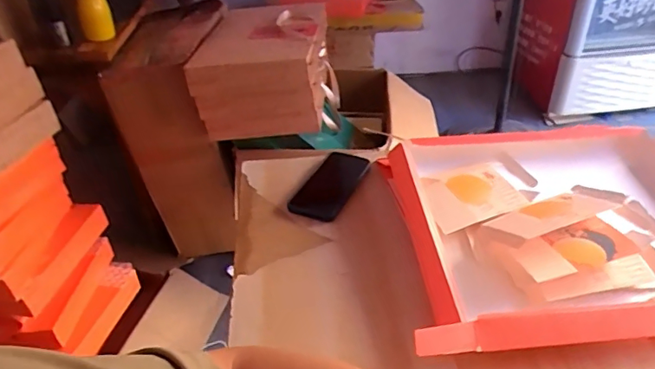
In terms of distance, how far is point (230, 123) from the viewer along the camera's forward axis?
136.3cm

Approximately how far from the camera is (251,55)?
1303 millimetres

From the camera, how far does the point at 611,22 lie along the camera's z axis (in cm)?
222.4

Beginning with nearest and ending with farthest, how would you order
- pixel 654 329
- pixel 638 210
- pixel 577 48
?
1. pixel 654 329
2. pixel 638 210
3. pixel 577 48

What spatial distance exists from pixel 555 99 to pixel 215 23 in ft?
5.53

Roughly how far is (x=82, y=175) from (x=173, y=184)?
0.861 feet

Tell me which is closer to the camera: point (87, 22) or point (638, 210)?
point (638, 210)

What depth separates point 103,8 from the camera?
1.29 meters

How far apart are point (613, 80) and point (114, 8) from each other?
216.0 cm

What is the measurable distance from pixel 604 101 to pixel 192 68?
6.712 ft

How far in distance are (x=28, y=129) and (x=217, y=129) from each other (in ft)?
1.48

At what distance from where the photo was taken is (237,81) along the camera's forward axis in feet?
4.11

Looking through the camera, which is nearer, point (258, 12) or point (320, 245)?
point (320, 245)

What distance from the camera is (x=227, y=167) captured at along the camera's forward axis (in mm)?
1499

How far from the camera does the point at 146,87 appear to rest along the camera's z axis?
4.287 feet

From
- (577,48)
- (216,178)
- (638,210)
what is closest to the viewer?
(638,210)

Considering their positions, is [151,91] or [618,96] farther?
[618,96]

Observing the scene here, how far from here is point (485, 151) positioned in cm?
79.6

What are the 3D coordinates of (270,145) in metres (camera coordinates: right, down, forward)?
(-0.162, -0.112, 1.463)

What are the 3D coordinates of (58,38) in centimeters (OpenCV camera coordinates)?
(-68.1, -37.0, 129.8)

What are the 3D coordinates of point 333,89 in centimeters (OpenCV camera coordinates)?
(1.8, -29.7, 160.7)

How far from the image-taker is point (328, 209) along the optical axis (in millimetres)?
764

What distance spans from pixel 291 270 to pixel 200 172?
90.8 cm
